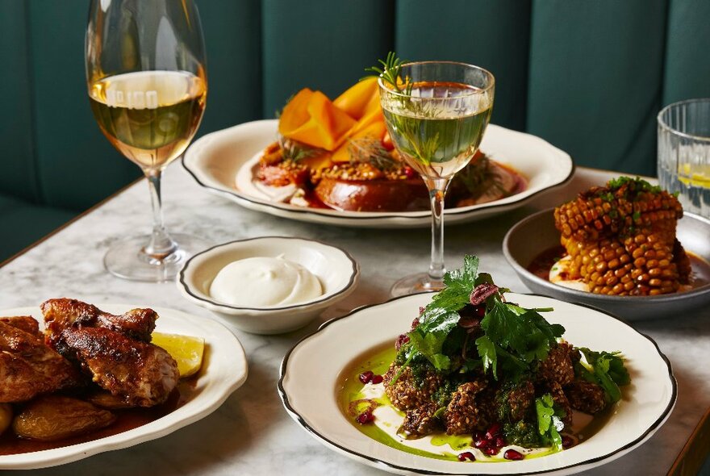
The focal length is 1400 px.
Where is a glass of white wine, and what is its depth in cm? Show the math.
Pixel: (434, 135)
Edge pixels: (427, 288), (439, 63)
Span in the image = √((439 - 427)² + (288 - 63)²) = 225 px
True span ≈ 14.5 cm
Depth = focal length × true span / span in the image = 1400 × 14.5 / 225 = 90.2 cm
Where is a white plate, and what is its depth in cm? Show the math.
Pixel: (256, 135)
Edge pixels: (185, 168), (566, 177)
Span in the image = √((566 - 185)² + (177 - 168)²) = 381 px
True span ≈ 31.0 cm
Depth = focal length × true span / span in the image = 1400 × 31.0 / 381 = 113.9 cm
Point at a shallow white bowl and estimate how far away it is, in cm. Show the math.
Pixel: (290, 249)
Edge pixels: (177, 286), (358, 277)
Span in the image = √((358 - 177)² + (286 - 277)²) = 181 px
True span ≈ 11.8 cm
Depth = focal length × true span / span in the image = 1400 × 11.8 / 181 = 91.3 cm
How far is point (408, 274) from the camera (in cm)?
98.4
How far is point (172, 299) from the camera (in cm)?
95.2
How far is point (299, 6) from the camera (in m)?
1.46
